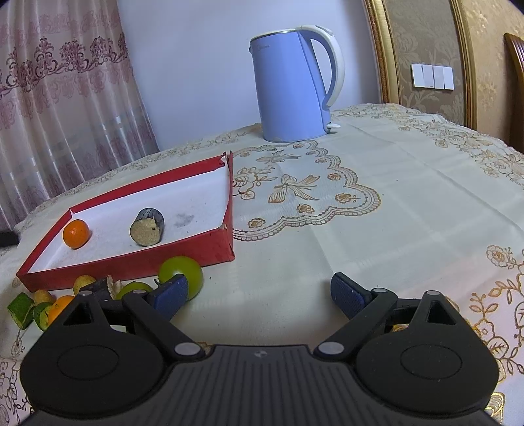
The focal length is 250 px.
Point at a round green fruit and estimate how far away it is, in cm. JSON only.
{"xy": [184, 265], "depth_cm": 16.9}
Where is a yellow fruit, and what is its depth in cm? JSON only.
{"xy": [79, 281], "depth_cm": 18.0}
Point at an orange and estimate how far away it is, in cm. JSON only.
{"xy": [75, 234], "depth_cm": 26.9}
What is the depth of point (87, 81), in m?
0.883
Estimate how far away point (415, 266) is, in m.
0.152
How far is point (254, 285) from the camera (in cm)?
17.7
